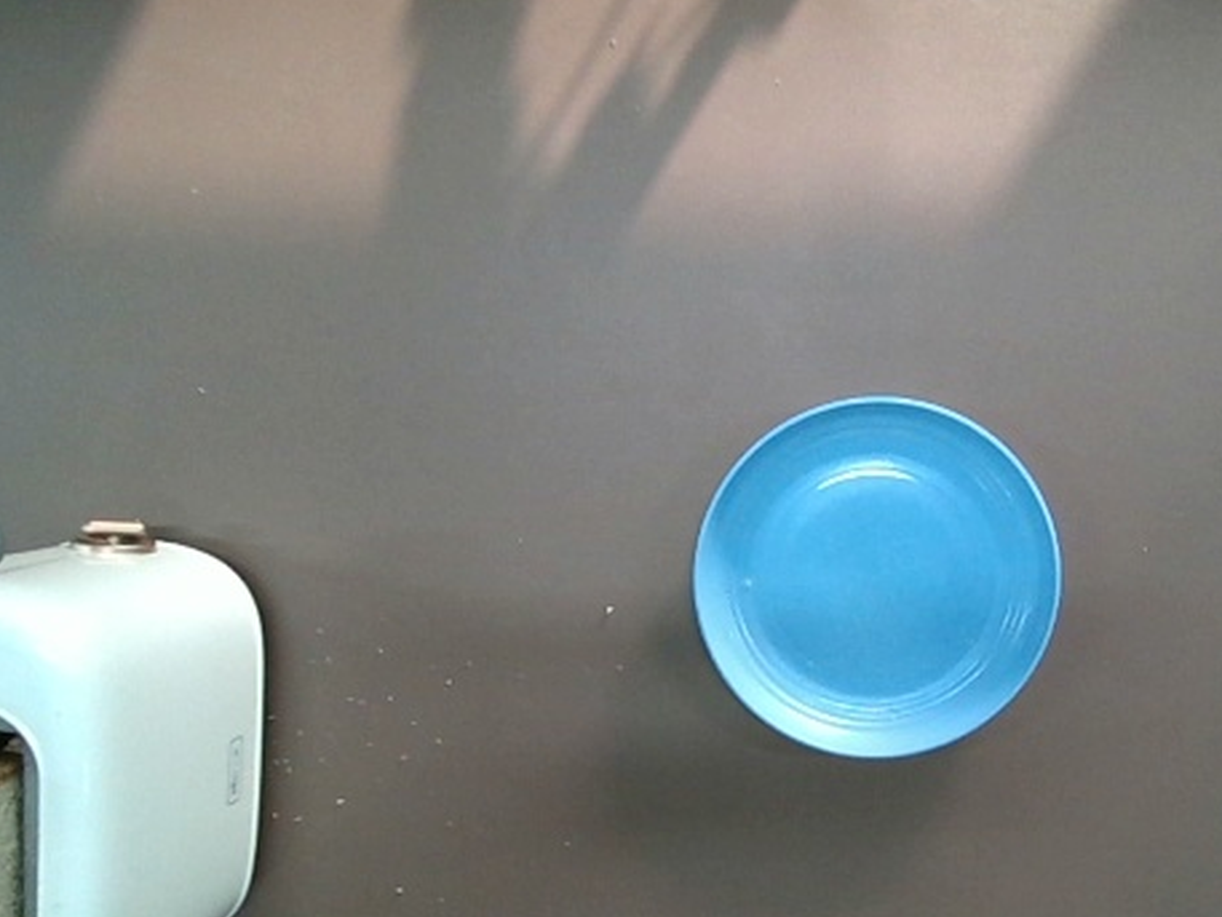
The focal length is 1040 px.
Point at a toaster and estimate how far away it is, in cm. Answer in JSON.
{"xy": [105, 648], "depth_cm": 45.4}
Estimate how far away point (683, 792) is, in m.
0.608
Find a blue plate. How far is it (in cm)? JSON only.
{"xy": [878, 549], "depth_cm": 57.9}
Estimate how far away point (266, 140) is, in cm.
55.9
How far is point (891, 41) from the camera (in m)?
0.548
